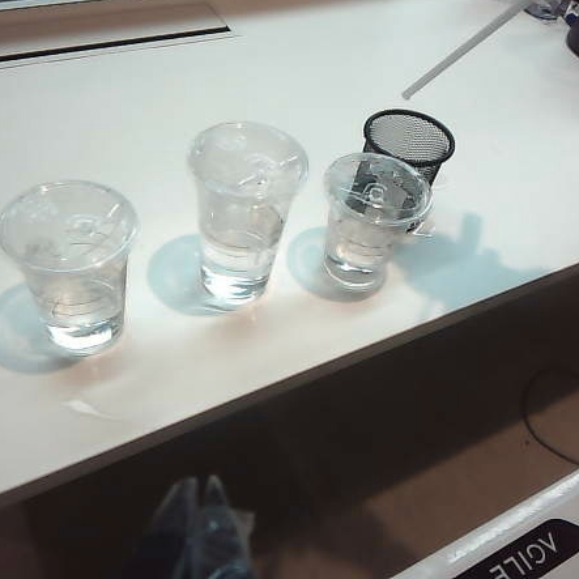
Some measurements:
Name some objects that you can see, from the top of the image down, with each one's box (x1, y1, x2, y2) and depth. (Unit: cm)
1. black mesh pen holder: [363, 108, 455, 184]; 61.2 cm
2. clear plastic cup: [188, 122, 307, 305]; 45.9 cm
3. clear plastic cup: [324, 153, 431, 291]; 52.2 cm

